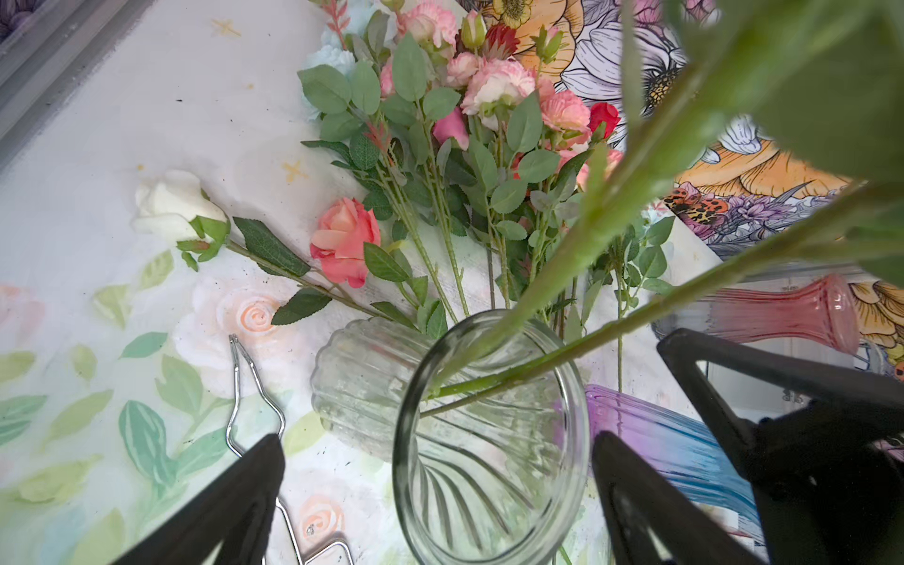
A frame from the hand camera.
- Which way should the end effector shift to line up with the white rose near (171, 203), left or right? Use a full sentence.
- Compared with the jaws, the white rose near (171, 203) is off to the left.
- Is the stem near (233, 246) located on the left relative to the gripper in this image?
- yes
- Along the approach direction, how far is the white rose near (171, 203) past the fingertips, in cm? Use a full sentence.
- The remaining forward travel before the fingers are even with the white rose near (171, 203) is 15.1 cm.
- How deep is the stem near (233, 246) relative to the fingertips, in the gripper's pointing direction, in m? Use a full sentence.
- Counting only the direction the gripper points, the stem near (233, 246) is ahead of the jaw tips by 0.176 m.
